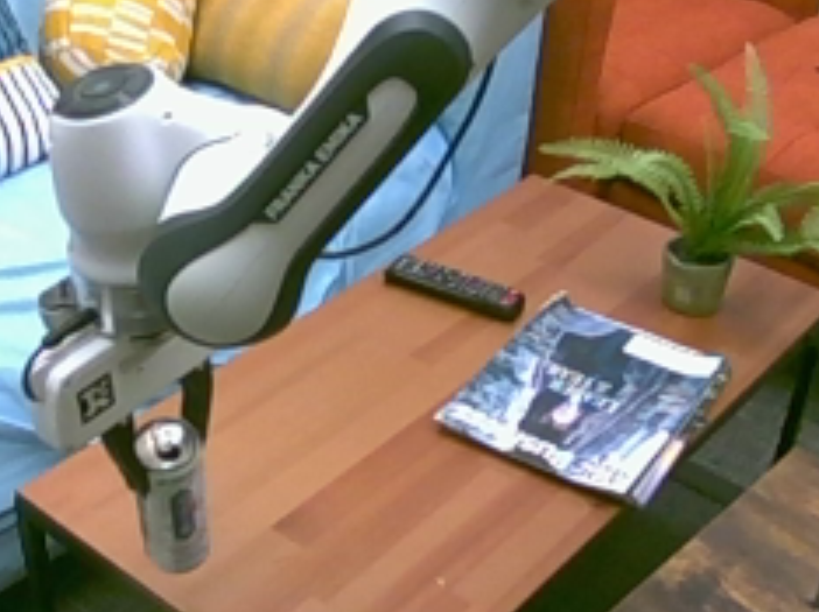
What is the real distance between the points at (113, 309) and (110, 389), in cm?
7.0
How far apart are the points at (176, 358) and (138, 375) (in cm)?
3.8
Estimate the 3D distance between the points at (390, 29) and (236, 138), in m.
0.17
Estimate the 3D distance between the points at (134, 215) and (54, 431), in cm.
17.4
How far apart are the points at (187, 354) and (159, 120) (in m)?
0.22
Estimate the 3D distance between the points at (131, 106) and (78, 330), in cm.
17.3
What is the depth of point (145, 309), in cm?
95.1
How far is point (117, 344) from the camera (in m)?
0.97
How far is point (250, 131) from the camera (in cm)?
89.1
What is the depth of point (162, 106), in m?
0.88
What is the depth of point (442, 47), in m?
0.75
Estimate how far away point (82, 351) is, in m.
0.96
